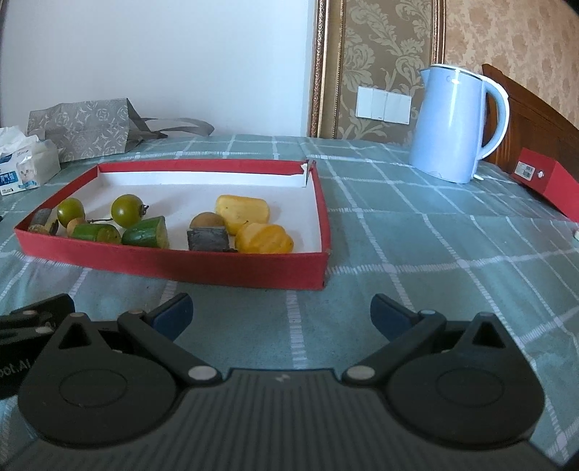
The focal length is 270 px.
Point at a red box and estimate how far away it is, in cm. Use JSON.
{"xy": [292, 270], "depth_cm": 18.7}
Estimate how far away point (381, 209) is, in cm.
32.5
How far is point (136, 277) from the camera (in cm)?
19.6
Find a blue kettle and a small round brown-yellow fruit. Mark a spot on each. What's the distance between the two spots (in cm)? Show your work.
Blue kettle: at (447, 149), depth ≈ 44.5 cm
Small round brown-yellow fruit: at (206, 218), depth ≈ 23.4 cm
Difference across the image ≈ 42.2 cm
Depth difference = 44.5 − 23.4 = 21.1 cm
Total distance = √(difference across the image² + depth difference²) = √(42.2² + 21.1²) = 47.2 cm
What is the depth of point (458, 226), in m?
0.299
